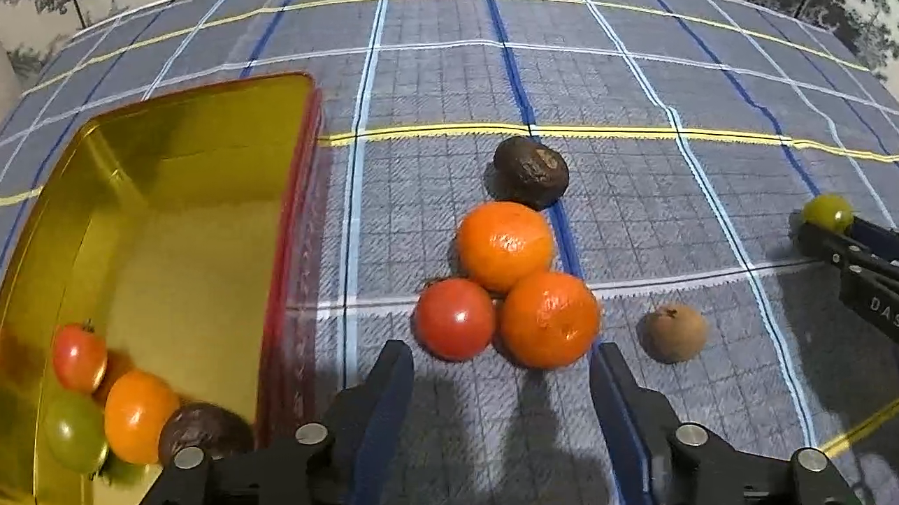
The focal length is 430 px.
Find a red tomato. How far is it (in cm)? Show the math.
Location: (456, 319)
Edge pixels: (439, 359), (470, 281)
Span in pixels = √((470 - 439)² + (359 - 281)²) = 84 px
Actual span ≈ 3.2 cm
Depth = focal length × actual span / span in pixels = 430 × 3.2 / 84 = 16.4 cm
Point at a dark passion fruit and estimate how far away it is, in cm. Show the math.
Location: (531, 171)
Edge pixels: (491, 162), (568, 183)
Span in pixels = √((568 - 491)² + (183 - 162)²) = 80 px
Actual span ≈ 3.9 cm
Depth = focal length × actual span / span in pixels = 430 × 3.9 / 80 = 21.0 cm
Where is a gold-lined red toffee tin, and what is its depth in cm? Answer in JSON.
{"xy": [170, 156], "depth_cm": 21.4}
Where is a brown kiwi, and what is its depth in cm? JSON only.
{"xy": [673, 332], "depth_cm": 16.0}
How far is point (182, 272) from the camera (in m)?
0.175
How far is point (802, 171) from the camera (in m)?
0.268
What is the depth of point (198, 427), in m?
0.111
